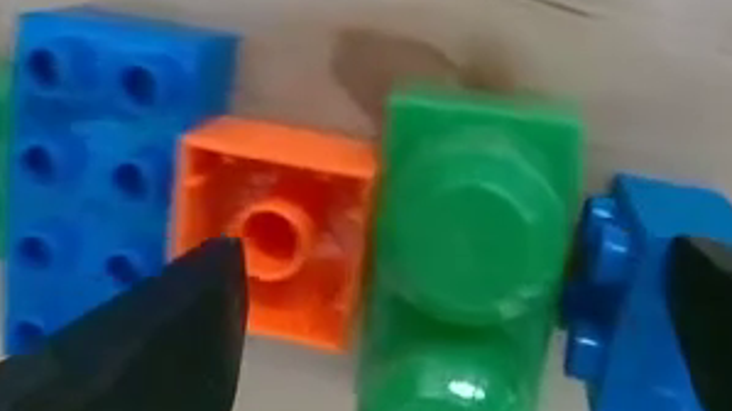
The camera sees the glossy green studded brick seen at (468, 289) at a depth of 11.8 centimetres.
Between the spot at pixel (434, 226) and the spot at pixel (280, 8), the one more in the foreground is the spot at pixel (434, 226).
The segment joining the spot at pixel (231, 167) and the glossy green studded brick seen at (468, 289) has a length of 4.4 centimetres.
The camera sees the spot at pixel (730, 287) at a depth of 9.0 centimetres.
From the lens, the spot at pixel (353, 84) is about 14.6 centimetres away.
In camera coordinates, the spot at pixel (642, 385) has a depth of 12.1 centimetres.
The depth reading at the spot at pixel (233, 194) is 13.4 centimetres.
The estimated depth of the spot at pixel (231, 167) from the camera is 13.3 centimetres.
